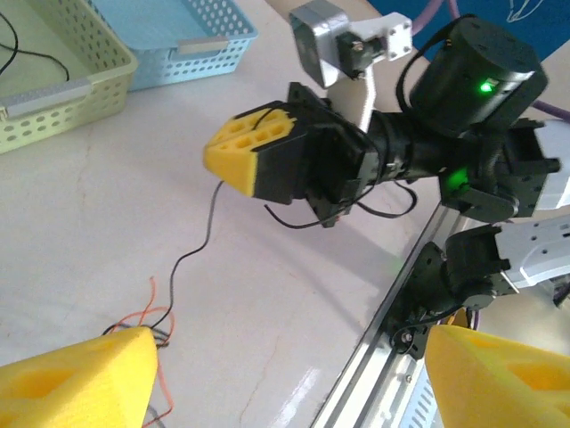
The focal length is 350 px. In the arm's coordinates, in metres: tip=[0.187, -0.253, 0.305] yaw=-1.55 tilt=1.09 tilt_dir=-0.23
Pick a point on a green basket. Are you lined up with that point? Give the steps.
Green basket: at (42, 106)
Where the gripper would land if lowered straight down: (151, 414)
Offset right in the picture ≈ -0.159 m
Offset up in the picture ≈ 0.241 m
Picture right, in the arm's axes = (cos(yaw), sin(yaw)) = (cos(-1.55), sin(-1.55)) = (0.021, -1.000)
Picture up, in the arm's axes = (-sin(yaw), cos(yaw)) = (1.000, 0.021)
Move = offset right × picture right + offset up × picture up = -0.159 × (0.021, -1.000) + 0.241 × (1.000, 0.021) = (0.238, 0.164) m
Goal = tip + move = (0.187, -0.253) + (0.238, 0.164) = (0.425, -0.089) m
Distance to move = √(0.238² + 0.164²) = 0.289 m
Lined up (within 0.02 m)? 0.289 ≥ 0.02, so no
